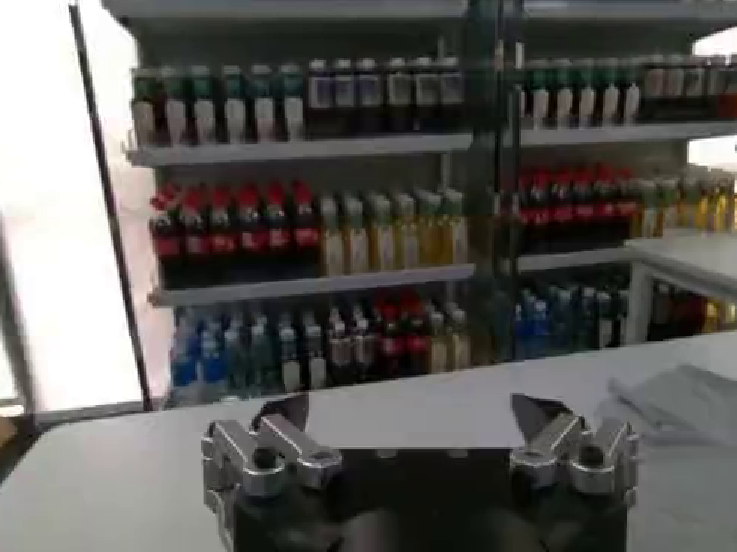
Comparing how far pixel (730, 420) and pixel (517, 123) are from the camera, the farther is pixel (517, 123).
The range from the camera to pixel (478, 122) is 1.32 m.
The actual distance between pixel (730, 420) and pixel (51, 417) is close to 2.21 m.
